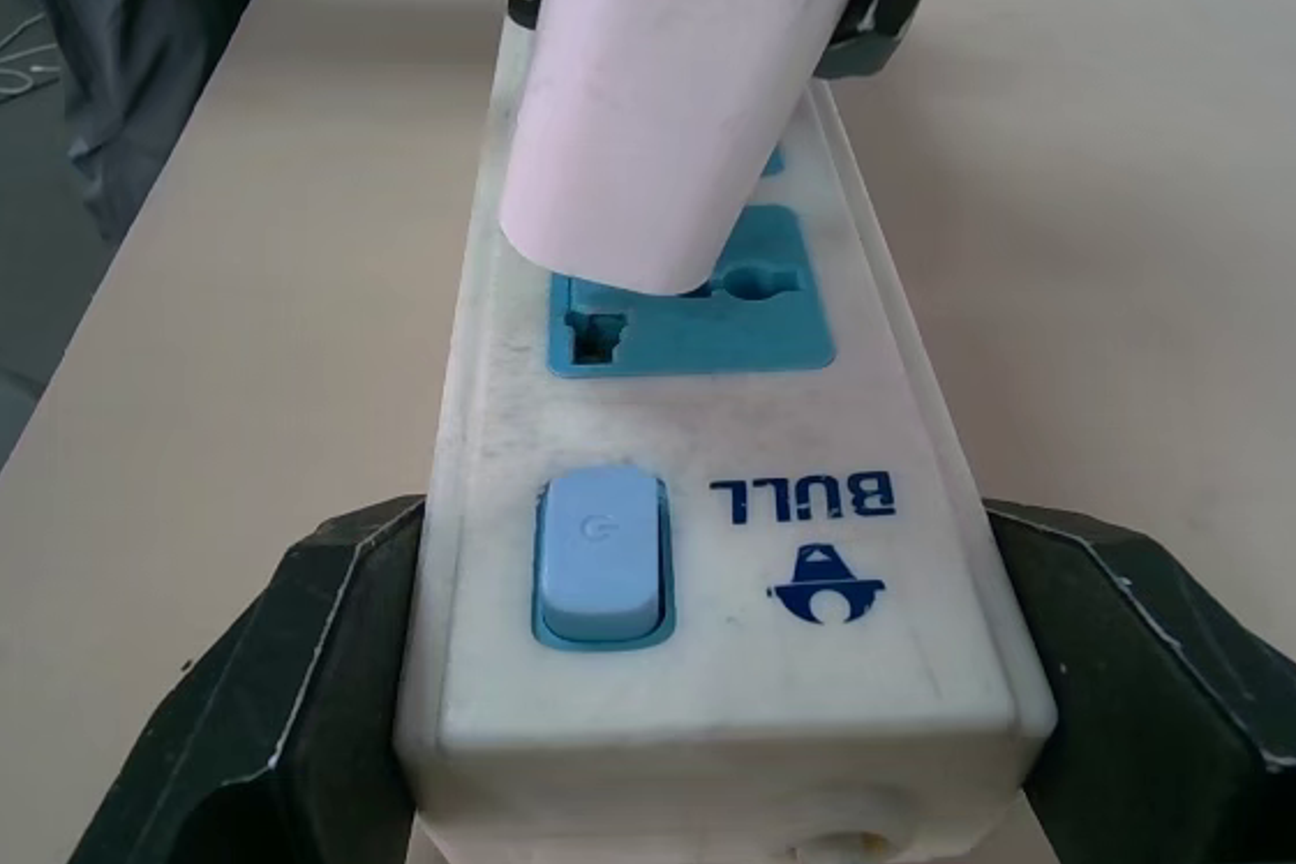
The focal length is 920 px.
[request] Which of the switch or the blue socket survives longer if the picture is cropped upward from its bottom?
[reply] The blue socket
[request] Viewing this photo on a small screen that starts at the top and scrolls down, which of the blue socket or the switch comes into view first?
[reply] The blue socket
